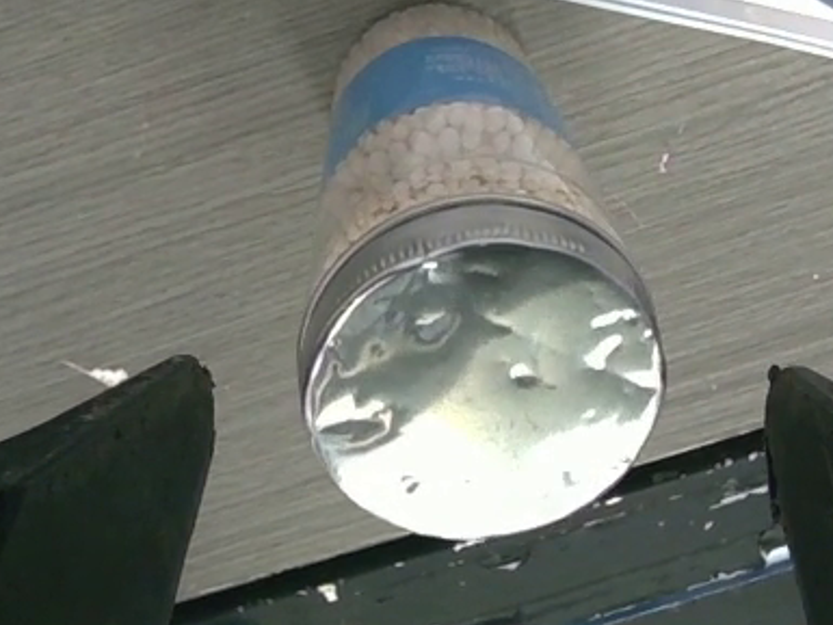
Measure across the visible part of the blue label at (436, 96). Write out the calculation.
Physical size ≈ 4.6 cm
Endpoints: (334, 114), (537, 79)
Apparent size = √((537 − 334)² + (114 − 79)²) = 206 px
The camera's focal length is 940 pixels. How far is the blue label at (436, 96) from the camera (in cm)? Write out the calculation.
Distance = focal length × physical size / apparent size = 940 × 4.6 / 206 = 21.0 cm
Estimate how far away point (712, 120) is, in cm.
29.0
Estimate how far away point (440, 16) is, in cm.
24.7
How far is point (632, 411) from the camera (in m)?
0.15
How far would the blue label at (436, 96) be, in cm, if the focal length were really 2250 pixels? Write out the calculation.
Distance = focal length × physical size / apparent size = 2250 × 4.6 / 206 = 50.2 cm
